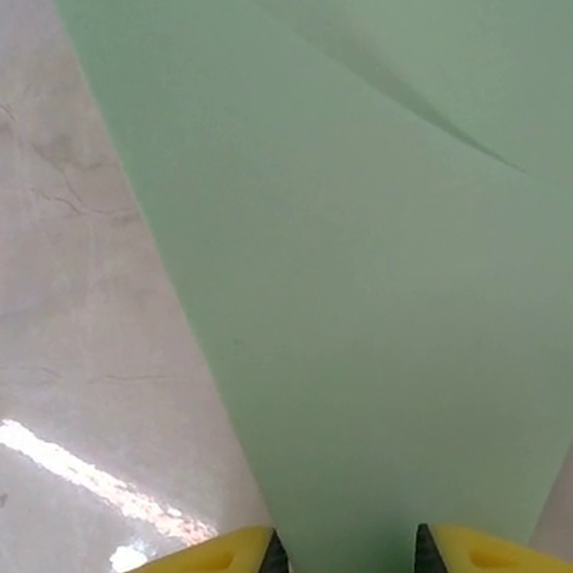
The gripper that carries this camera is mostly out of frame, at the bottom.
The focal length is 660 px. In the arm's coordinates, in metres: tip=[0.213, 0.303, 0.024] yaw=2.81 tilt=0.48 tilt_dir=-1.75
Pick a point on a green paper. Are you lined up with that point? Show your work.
Green paper: pixel (405, 308)
Where the gripper would land: (357, 527)
Gap right in the picture ≈ 0.008 m
Gap up in the picture ≈ 0.035 m
Picture right, in the arm's axes = (cos(yaw), sin(yaw)) = (cos(2.81), sin(2.81)) = (-0.946, 0.326)
Picture up, in the arm's axes = (-sin(yaw), cos(yaw)) = (-0.326, -0.946)
Move = gap right × picture right + gap up × picture up = 0.008 × (-0.946, 0.326) + 0.035 × (-0.326, -0.946) = (-0.019, -0.031) m
New position = tip + move = (0.213, 0.303) + (-0.019, -0.031) = (0.194, 0.272) m
Distance to move = √((-0.019)² + (-0.031)²) = 0.036 m
Lined up (within 0.02 m)? 0.036 ≥ 0.02, so no
